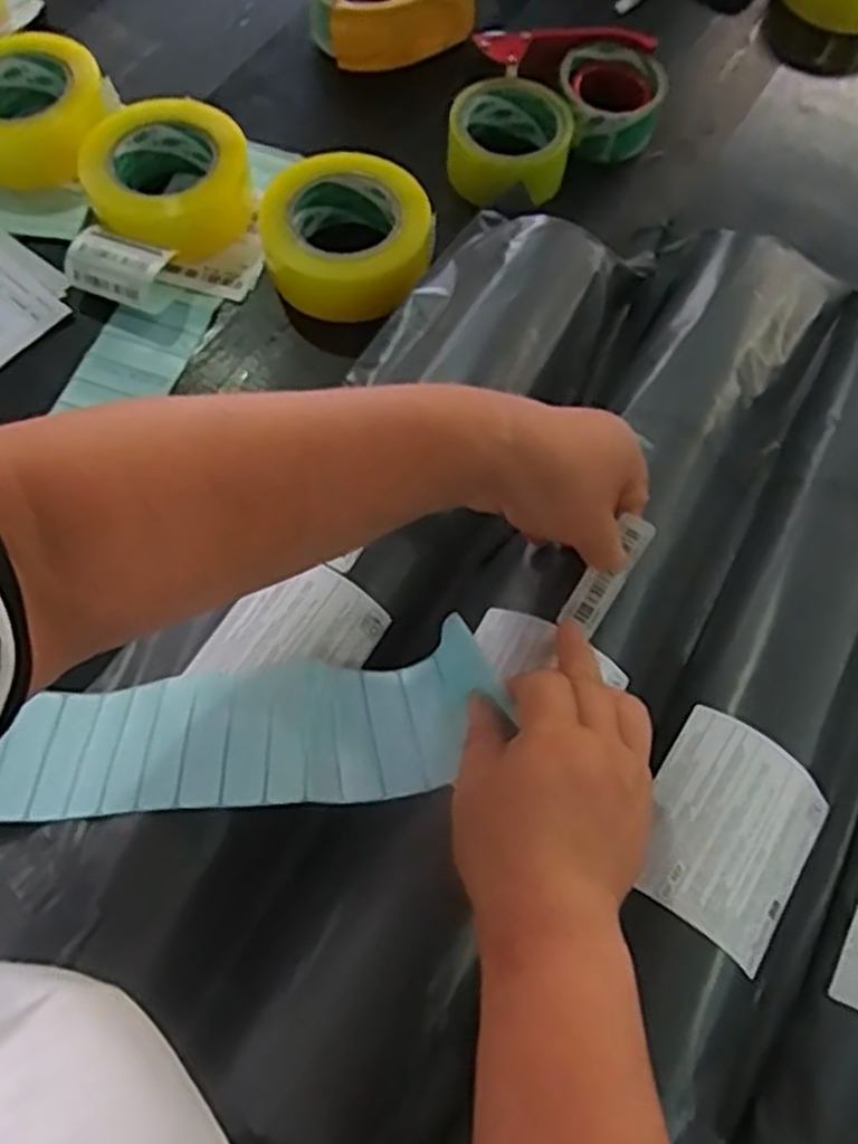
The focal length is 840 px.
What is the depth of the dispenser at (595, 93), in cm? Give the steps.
Edge pixels: (474, 43), (657, 43)
True size ~ 16.0 cm
Apparent size = 657 - 474 = 183 px
Distance from the camera = focal length * true size / apparent size = 840 * 16.0 / 183 = 73.4 cm
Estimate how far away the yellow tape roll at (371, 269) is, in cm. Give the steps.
Edge pixels: (259, 234), (435, 234)
True size ~ 14.0 cm
Apparent size = 435 - 259 = 176 px
Distance from the camera = focal length * true size / apparent size = 840 * 14.0 / 176 = 66.8 cm
